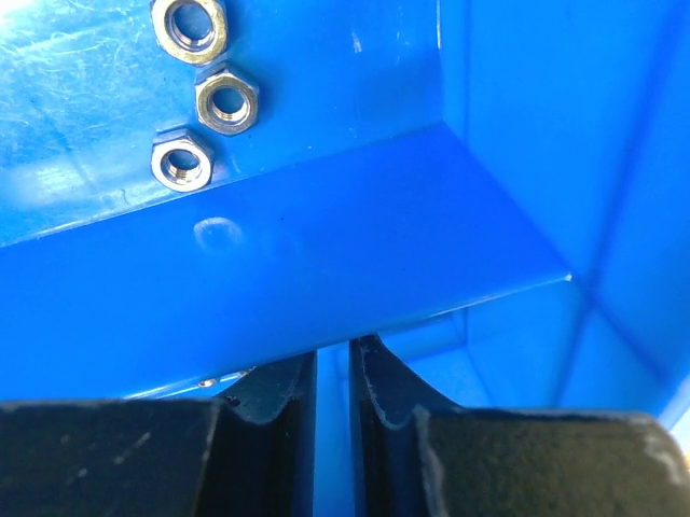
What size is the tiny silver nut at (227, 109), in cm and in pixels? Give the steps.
Real size ~ 1.5 cm
Endpoints: (227, 66), (227, 135)
Size in the image = 135 - 66 = 69 px
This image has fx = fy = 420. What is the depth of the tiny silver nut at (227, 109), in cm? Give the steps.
Distance = focal length * real size / size in the image = 420 * 1.5 / 69 = 9.1 cm
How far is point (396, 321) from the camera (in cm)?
8.3
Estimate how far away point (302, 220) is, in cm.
10.1
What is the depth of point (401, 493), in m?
0.037
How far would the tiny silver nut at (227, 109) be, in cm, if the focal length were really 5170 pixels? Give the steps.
Distance = focal length * real size / size in the image = 5170 * 1.5 / 69 = 112.4 cm
